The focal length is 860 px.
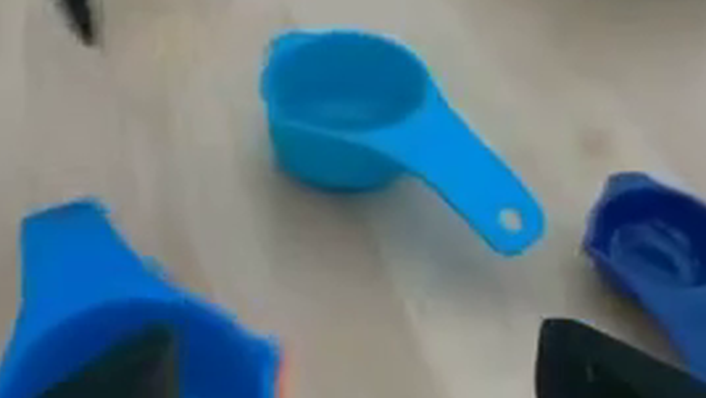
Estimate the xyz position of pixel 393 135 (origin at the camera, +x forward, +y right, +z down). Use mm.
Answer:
(332, 15, -24)

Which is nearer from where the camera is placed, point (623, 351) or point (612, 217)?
point (623, 351)

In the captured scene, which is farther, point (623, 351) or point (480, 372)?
point (480, 372)

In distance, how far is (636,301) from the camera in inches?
12.71

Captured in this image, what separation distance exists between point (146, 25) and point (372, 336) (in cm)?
22.7

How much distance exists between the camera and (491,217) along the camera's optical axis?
316mm

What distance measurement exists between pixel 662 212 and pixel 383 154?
0.107 m

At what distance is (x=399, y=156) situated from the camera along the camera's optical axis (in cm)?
32.6

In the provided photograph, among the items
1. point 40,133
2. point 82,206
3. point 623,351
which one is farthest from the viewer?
point 40,133

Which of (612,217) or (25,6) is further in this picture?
(25,6)

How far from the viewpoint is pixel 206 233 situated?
1.119 ft

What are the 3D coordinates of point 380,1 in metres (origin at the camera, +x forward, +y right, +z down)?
(0.463, 0.014, -0.106)

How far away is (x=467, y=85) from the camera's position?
1.364 ft

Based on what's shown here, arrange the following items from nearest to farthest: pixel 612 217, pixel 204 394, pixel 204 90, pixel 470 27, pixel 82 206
pixel 204 394
pixel 82 206
pixel 612 217
pixel 204 90
pixel 470 27

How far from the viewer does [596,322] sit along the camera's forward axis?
1.044 feet

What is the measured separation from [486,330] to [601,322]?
4.2cm

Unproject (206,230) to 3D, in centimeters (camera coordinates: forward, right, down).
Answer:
(34.2, -6.0, 1.3)

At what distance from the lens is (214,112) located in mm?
395

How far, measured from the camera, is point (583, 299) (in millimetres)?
326

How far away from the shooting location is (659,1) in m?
0.471

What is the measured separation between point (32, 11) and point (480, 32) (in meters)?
0.239

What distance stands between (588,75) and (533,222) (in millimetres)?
133
